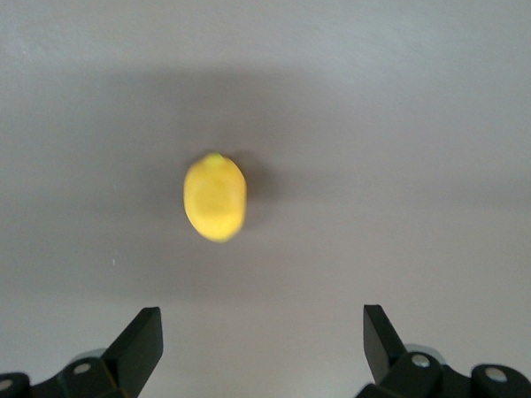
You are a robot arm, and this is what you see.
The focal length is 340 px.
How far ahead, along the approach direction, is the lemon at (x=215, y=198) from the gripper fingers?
approx. 7.0 inches
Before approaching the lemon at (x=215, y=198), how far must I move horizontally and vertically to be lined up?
left: 2.2 inches / up: 1.1 inches
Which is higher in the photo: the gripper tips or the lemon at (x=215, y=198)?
the lemon at (x=215, y=198)
